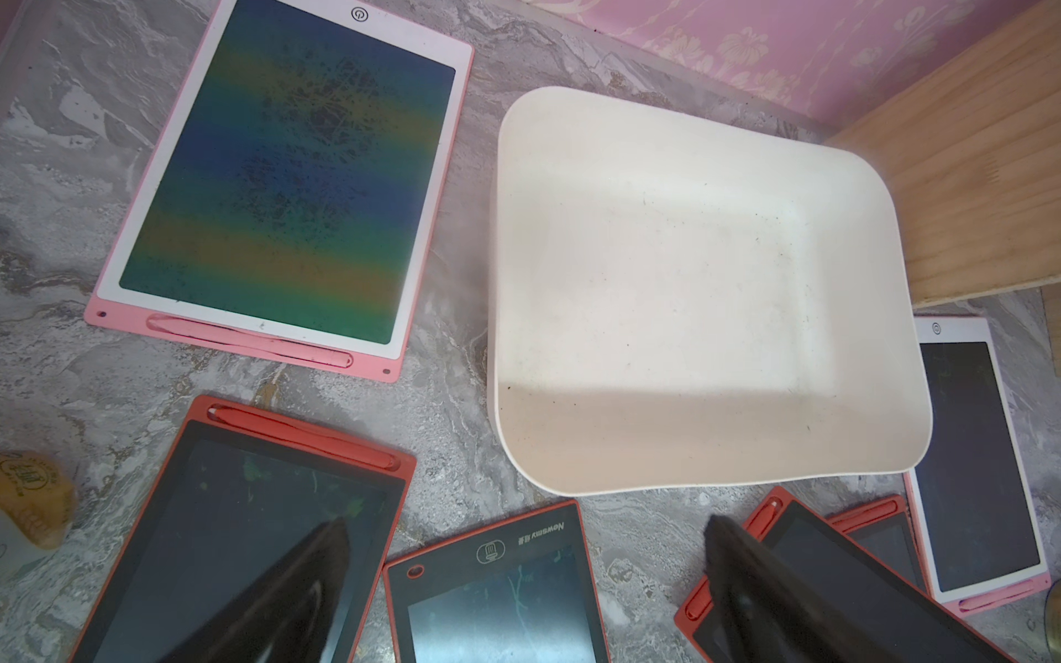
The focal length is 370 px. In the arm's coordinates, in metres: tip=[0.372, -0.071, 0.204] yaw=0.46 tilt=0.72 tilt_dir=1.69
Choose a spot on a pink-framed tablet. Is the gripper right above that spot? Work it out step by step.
Pink-framed tablet: pixel (267, 258)
Where the gripper would land: (454, 453)
Offset right in the image ≈ -0.133 m
Offset up in the image ≈ 0.127 m
Image right, in the arm's axes = (cos(yaw), sin(yaw)) = (cos(0.46), sin(0.46)) = (0.896, 0.444)
Image up, in the arm's axes = (-sin(yaw), cos(yaw)) = (-0.444, 0.896)
Move = offset right × image right + offset up × image up = -0.133 × (0.896, 0.444) + 0.127 × (-0.444, 0.896) = (-0.176, 0.055) m
Goal = tip + move = (0.372, -0.071) + (-0.176, 0.055) = (0.196, -0.016) m
Length of the move = √((-0.176)² + 0.055²) = 0.184 m
Lined up (within 0.02 m)? 0.184 ≥ 0.02, so no
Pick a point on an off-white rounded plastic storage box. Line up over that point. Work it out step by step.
Off-white rounded plastic storage box: pixel (705, 348)
Where the gripper would land: (454, 453)
Offset right in the image ≈ 0.222 m
Offset up in the image ≈ 0.080 m
Image right, in the arm's axes = (cos(yaw), sin(yaw)) = (cos(0.46), sin(0.46)) = (0.896, 0.444)
Image up, in the arm's axes = (-sin(yaw), cos(yaw)) = (-0.444, 0.896)
Move = offset right × image right + offset up × image up = 0.222 × (0.896, 0.444) + 0.080 × (-0.444, 0.896) = (0.163, 0.170) m
Goal = tip + move = (0.372, -0.071) + (0.163, 0.170) = (0.535, 0.099) m
Length of the move = √(0.163² + 0.170²) = 0.236 m
Already lined up (within 0.02 m)? 0.236 ≥ 0.02, so no
